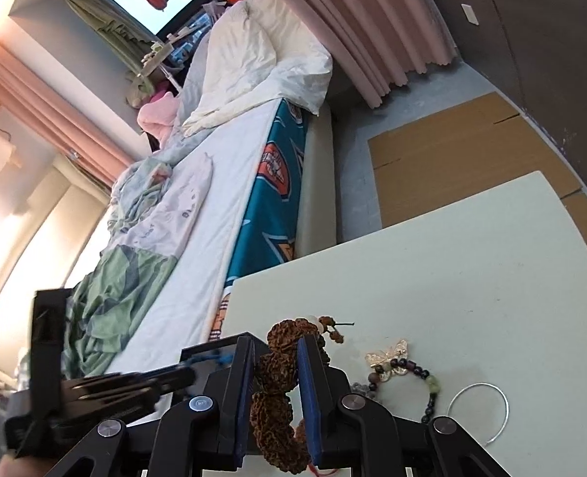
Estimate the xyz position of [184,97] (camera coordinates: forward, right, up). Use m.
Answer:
(1.583, -0.627, 0.855)

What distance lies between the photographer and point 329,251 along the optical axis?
14.68 inches

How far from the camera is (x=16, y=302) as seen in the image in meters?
1.34

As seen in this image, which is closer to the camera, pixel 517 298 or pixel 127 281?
pixel 517 298

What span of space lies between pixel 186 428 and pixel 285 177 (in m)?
0.74

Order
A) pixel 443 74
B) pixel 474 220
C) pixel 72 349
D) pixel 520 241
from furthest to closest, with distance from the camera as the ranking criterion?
1. pixel 443 74
2. pixel 72 349
3. pixel 474 220
4. pixel 520 241

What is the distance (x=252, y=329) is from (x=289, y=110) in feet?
2.74

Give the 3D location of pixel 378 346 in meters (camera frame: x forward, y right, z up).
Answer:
(0.257, 0.080, -0.097)

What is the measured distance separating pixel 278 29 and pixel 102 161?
160.0 cm

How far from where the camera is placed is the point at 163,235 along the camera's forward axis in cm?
71.1

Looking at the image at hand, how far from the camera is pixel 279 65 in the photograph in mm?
1246

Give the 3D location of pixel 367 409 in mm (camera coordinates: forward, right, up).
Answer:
(71, 21, -46)

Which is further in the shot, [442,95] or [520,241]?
[442,95]

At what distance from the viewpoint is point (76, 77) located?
1524 millimetres

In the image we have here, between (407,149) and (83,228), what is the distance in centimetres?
232.2

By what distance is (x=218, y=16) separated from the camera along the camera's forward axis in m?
1.87

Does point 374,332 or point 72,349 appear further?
point 72,349

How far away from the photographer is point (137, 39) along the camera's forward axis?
68.34 inches

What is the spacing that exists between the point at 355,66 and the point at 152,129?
1.30 metres

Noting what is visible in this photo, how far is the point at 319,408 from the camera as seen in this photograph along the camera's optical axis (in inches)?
2.87

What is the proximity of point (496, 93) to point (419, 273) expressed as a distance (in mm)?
1265

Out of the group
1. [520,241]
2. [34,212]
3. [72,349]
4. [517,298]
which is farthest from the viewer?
[34,212]

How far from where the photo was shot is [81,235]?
6.455ft
